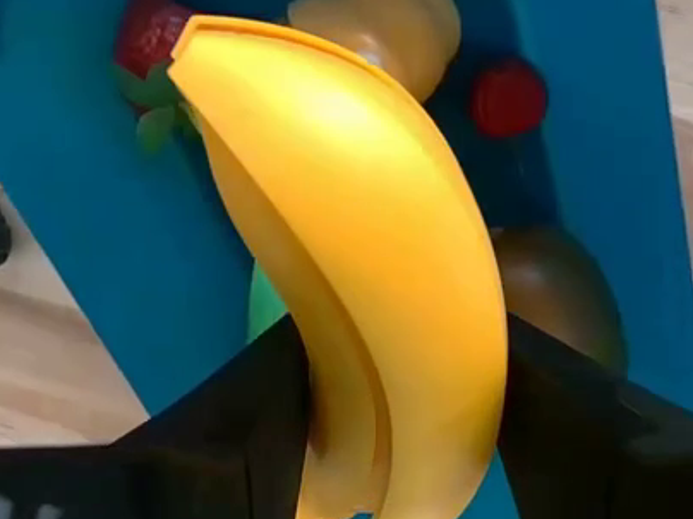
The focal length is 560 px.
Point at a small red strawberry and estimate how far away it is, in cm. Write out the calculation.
Location: (508, 105)
Endpoints: (472, 118), (543, 82)
Span in the image = sqrt((543 - 472)^2 + (118 - 82)^2) = 80 px
Physical span: about 2.1 cm
Distance = focal length * physical span / span in the image = 560 * 2.1 / 80 = 14.7 cm
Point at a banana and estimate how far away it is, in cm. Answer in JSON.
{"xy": [333, 165], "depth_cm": 7.0}
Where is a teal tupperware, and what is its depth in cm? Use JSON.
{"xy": [21, 2], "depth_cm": 11.4}
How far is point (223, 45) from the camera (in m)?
0.071
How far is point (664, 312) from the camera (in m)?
0.133
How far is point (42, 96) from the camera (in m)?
0.122
